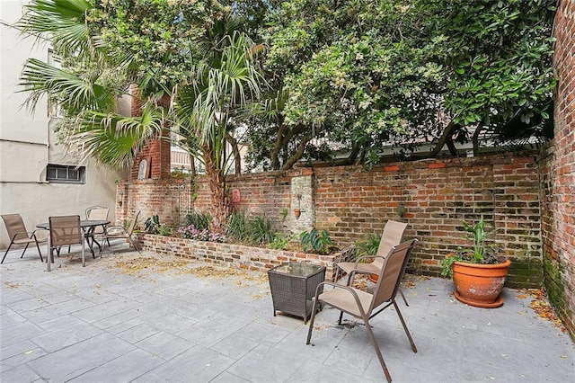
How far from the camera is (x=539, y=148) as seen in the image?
143 inches

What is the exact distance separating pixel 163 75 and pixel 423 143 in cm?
494

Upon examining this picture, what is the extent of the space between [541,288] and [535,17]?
3182mm

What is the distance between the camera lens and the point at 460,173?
422cm

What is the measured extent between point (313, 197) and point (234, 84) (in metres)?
2.34

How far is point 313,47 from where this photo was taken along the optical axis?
451cm

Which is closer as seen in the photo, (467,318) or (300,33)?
(467,318)

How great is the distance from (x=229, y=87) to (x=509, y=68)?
3753mm

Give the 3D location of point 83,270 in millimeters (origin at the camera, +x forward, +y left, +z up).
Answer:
(5105, 3557, -1368)

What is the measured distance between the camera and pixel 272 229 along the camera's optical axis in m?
5.82

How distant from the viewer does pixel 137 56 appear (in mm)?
4469

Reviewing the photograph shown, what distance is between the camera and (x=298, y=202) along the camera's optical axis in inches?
217

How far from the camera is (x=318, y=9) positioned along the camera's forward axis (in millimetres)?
4320

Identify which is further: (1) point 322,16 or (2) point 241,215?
(2) point 241,215

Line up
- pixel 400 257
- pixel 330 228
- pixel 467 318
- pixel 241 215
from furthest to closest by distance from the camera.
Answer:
pixel 241 215
pixel 330 228
pixel 467 318
pixel 400 257

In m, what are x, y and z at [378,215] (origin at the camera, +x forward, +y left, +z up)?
(4.79, -1.49, -0.39)

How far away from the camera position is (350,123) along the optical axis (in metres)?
4.32

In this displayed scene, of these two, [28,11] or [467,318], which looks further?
[28,11]

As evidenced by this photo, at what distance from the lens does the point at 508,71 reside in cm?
317

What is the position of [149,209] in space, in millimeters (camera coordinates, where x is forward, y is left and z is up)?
(8227, 3867, -491)

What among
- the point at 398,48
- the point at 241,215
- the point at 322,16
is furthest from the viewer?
the point at 241,215

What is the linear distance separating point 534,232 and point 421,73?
97.5 inches

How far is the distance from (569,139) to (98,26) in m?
6.26
